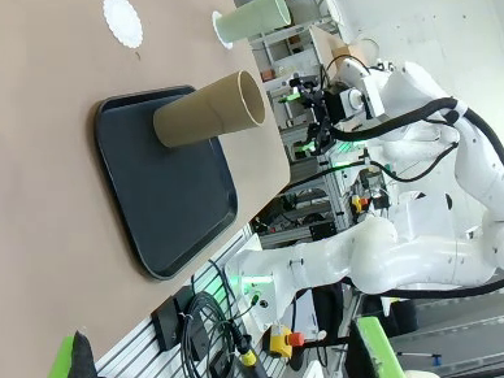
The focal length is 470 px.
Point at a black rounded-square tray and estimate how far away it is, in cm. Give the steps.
Position in the image: (176, 198)
Edges: (141, 94), (194, 254)
Apparent span = sqrt((194 - 141)^2 + (254 - 94)^2) = 169 px
Real span ≈ 26.2 cm
Distance = focal length * real span / apparent span = 470 * 26.2 / 169 = 72.9 cm
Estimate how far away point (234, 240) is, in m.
1.20
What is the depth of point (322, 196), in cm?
282.4
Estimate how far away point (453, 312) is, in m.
4.15
